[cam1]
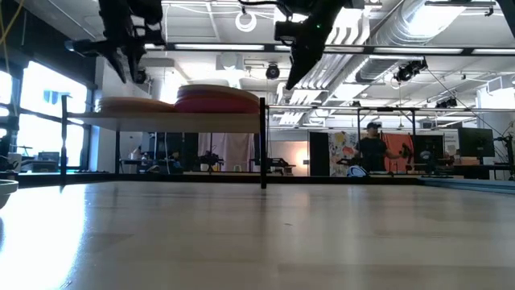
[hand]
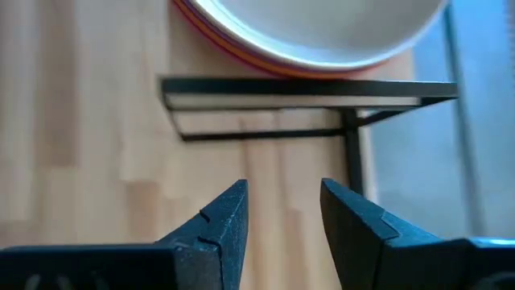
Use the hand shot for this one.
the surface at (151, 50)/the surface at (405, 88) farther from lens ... the surface at (151, 50)
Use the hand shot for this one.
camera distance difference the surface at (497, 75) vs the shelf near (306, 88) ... 1510 mm
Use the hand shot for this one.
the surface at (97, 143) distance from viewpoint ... 286 mm
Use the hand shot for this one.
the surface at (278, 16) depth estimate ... 160 mm
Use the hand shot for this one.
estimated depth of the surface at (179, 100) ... 154 mm
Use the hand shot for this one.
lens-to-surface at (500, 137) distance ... 1629 mm
